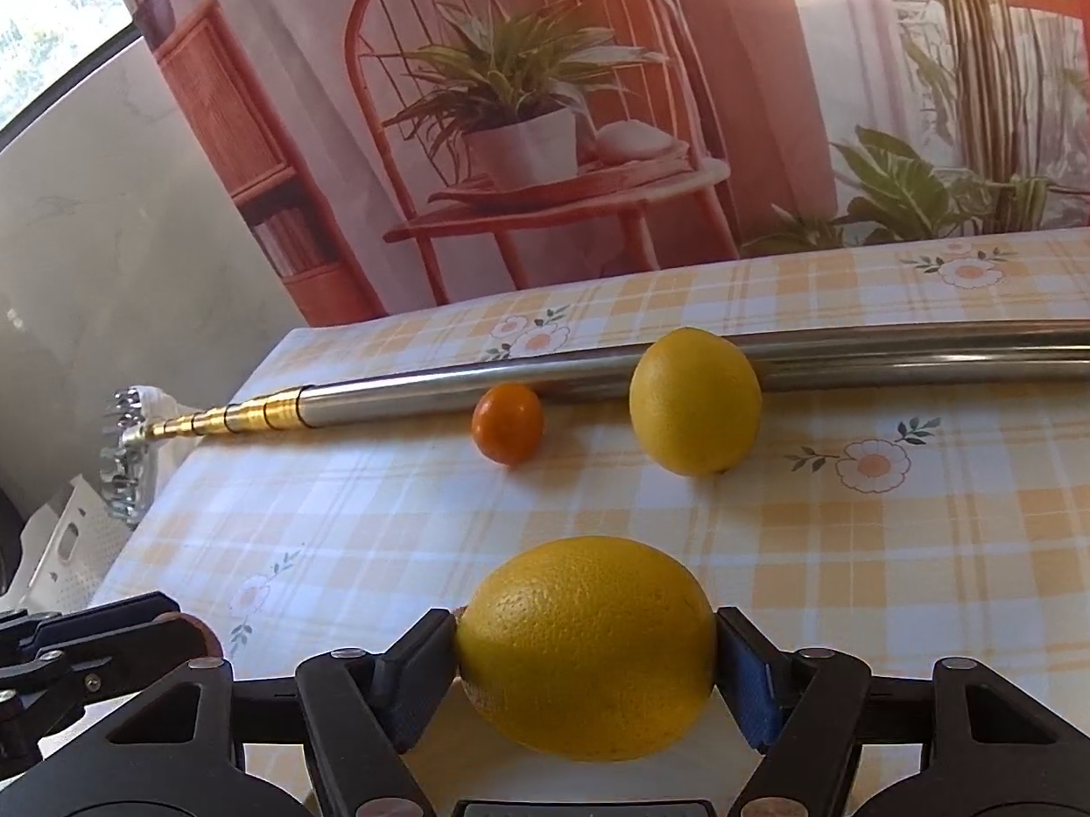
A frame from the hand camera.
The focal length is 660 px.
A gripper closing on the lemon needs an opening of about 2.0 inches.
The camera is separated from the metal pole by 9.4 inches.
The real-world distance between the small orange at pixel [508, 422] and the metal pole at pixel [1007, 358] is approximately 9.2 inches.
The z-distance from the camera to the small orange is 12.3 inches.
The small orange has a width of 1.4 inches.
